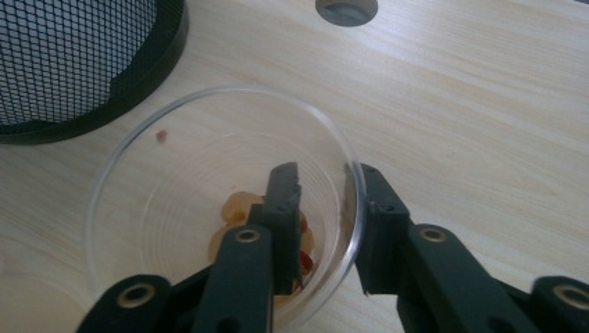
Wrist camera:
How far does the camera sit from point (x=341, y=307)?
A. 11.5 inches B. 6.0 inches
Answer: B.
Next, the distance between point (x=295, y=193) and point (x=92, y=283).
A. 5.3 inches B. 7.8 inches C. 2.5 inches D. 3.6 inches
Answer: A.
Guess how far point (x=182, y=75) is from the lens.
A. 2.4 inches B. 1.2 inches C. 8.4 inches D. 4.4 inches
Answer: C.
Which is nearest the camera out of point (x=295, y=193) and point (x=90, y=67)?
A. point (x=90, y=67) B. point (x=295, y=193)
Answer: B.
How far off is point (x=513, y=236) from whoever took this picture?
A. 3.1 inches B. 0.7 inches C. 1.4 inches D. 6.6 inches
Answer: D.
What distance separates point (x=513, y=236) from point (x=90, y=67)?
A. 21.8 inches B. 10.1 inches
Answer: B.
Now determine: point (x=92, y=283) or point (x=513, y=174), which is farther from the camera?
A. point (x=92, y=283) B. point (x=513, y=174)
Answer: B.
